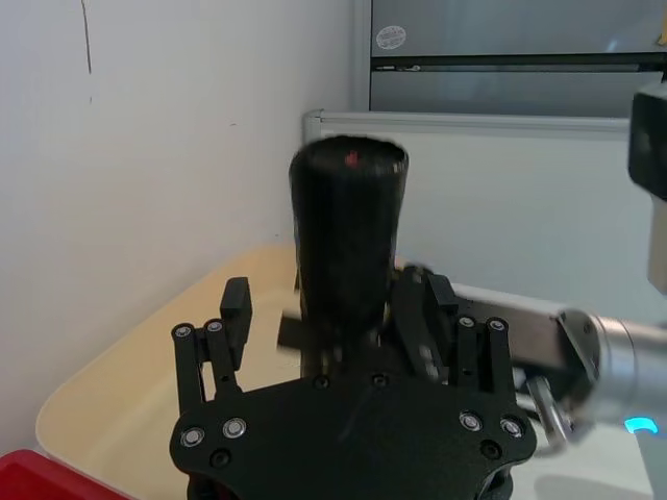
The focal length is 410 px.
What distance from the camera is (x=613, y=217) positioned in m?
0.68

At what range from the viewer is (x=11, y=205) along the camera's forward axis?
1.041ft

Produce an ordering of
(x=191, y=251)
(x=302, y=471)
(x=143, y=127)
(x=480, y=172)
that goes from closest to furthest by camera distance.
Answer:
1. (x=302, y=471)
2. (x=143, y=127)
3. (x=191, y=251)
4. (x=480, y=172)

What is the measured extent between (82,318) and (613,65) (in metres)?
1.10

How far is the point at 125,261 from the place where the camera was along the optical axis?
1.429ft

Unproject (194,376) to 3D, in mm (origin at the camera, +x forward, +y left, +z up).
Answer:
(141, 49, -46)

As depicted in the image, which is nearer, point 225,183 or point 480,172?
point 225,183

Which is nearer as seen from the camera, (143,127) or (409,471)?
(409,471)

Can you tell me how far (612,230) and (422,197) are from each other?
32.2cm

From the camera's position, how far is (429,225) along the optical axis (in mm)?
772

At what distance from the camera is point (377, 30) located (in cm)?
98.6

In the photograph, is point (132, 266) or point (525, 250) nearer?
point (132, 266)

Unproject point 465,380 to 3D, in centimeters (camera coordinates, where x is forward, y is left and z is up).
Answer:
(13.9, -4.4, -4.7)

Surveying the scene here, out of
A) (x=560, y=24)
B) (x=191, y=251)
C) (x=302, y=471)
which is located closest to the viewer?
(x=302, y=471)

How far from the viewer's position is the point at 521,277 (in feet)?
2.49

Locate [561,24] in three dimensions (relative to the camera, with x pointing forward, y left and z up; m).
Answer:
(0.898, -0.500, 0.485)

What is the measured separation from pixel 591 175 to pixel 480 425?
69.5cm

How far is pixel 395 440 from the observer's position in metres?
0.10

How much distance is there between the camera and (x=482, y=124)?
67.8cm

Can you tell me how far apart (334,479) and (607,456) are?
0.50 metres

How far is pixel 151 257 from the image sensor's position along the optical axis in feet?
1.54

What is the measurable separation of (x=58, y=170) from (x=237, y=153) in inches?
9.87

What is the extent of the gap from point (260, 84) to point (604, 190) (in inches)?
22.60
